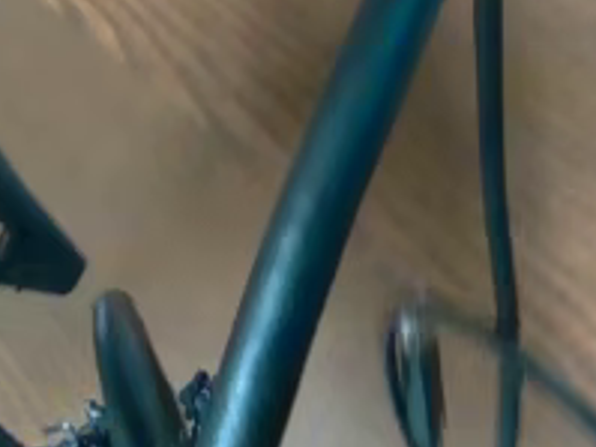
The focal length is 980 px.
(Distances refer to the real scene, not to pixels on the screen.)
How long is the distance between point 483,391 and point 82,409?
190 millimetres

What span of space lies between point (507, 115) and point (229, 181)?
140 mm

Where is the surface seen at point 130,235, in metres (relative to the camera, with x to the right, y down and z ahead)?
(-0.089, 0.006, 0.509)

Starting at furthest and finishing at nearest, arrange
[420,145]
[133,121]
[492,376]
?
[133,121] > [420,145] > [492,376]

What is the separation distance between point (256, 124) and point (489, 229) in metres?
0.131

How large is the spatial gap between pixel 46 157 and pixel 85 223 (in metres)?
0.051

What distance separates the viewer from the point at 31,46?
1.875 ft

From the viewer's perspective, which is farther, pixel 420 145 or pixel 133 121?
pixel 133 121

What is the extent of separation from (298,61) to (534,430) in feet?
0.712

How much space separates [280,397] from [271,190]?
428 mm

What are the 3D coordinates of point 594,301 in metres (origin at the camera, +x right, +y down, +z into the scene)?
(0.124, 0.032, 0.446)

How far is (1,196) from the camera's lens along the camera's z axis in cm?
29.8

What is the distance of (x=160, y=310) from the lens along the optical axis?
48.9cm

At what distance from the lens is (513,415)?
436mm

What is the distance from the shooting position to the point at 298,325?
0.237 ft

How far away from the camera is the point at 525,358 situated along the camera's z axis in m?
0.444

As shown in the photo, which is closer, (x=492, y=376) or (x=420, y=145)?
(x=492, y=376)

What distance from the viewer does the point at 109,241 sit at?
1.675 ft

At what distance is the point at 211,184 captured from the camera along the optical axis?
1.669 feet

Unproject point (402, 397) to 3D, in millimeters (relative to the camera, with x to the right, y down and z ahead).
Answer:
(44, 76, 449)

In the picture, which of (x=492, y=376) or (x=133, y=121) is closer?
(x=492, y=376)

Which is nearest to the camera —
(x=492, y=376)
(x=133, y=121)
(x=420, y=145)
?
(x=492, y=376)

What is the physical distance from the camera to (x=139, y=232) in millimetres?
508
